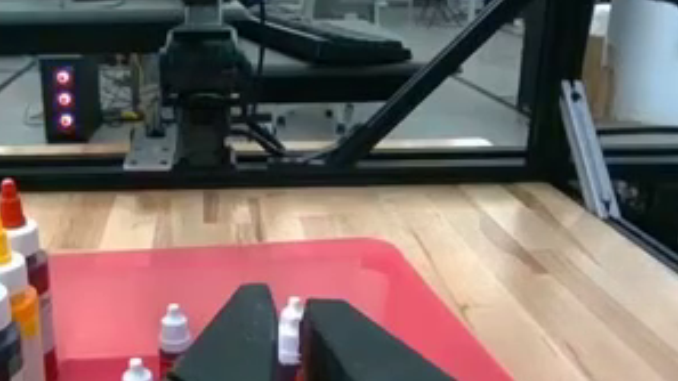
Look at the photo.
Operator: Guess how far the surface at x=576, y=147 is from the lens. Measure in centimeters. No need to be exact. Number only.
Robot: 68
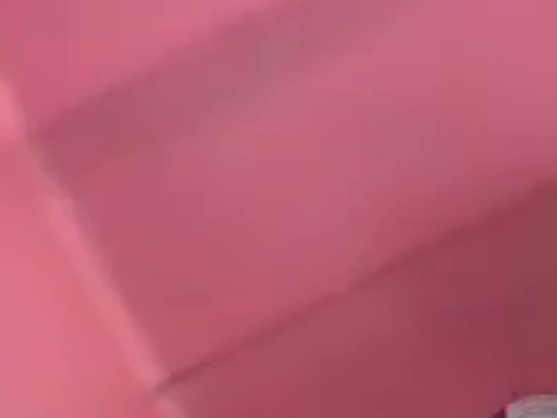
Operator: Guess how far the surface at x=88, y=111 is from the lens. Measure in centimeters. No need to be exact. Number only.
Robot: 16
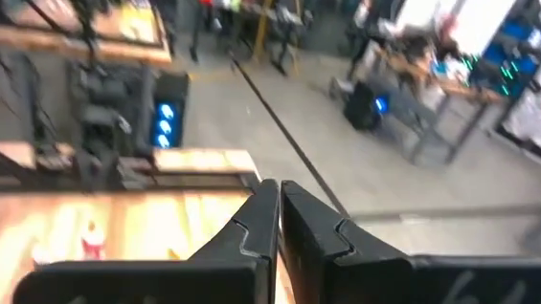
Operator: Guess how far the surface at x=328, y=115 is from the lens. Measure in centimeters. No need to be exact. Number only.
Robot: 367
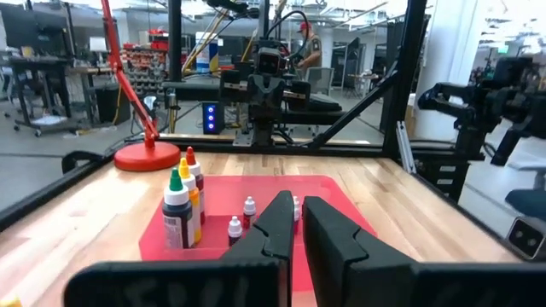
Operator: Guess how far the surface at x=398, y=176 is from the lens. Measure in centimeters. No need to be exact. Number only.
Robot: 54
